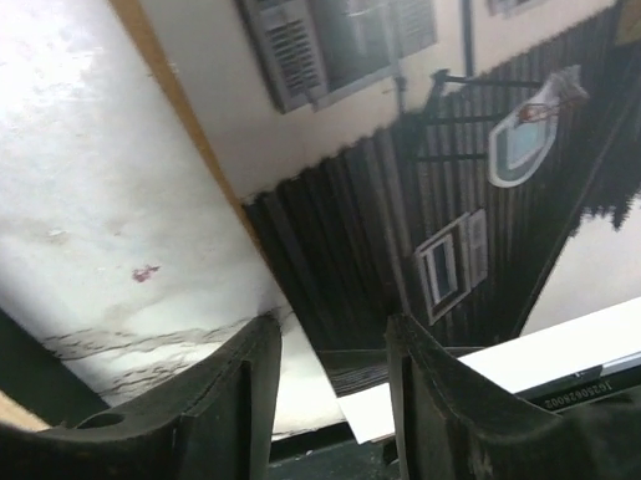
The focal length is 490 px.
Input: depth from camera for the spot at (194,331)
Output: 14.7 centimeters.
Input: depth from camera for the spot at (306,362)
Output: 16.7 centimeters.
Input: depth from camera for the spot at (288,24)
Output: 9.2 centimeters.
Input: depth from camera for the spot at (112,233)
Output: 12.0 centimeters.
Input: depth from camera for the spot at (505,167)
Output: 12.2 centimeters.
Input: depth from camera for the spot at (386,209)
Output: 12.4 centimeters.
